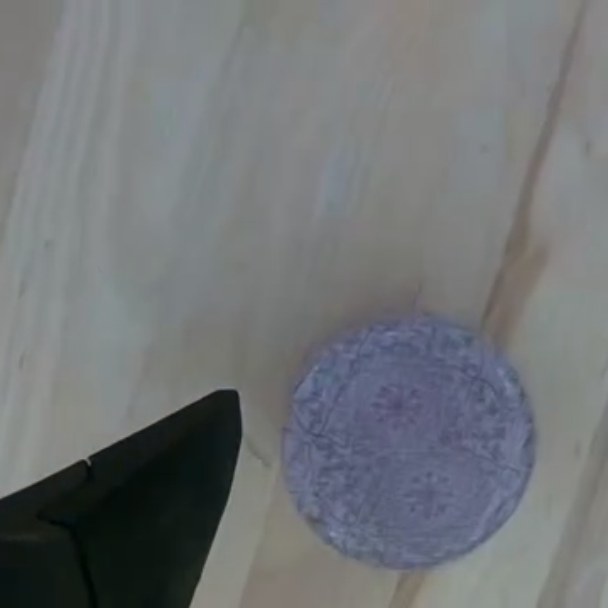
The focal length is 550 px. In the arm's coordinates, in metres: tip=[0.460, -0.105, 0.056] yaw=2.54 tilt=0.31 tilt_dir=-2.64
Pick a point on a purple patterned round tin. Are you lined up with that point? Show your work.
Purple patterned round tin: pixel (412, 434)
Where the gripper would land: (407, 387)
Offset right in the image ≈ 0.002 m
Offset up in the image ≈ -0.011 m
Image right, in the arm's axes = (cos(yaw), sin(yaw)) = (cos(2.54), sin(2.54)) = (-0.824, 0.566)
Image up, in the arm's axes = (-sin(yaw), cos(yaw)) = (-0.566, -0.824)
Move = offset right × image right + offset up × image up = 0.002 × (-0.824, 0.566) + (-0.011) × (-0.566, -0.824) = (0.005, 0.010) m
Target = tip + move = (0.460, -0.105) + (0.005, 0.010) = (0.465, -0.095) m
Length of the move = √(0.005² + 0.010²) = 0.011 m
Lined up (within 0.02 m)? 0.011 < 0.02, so yes
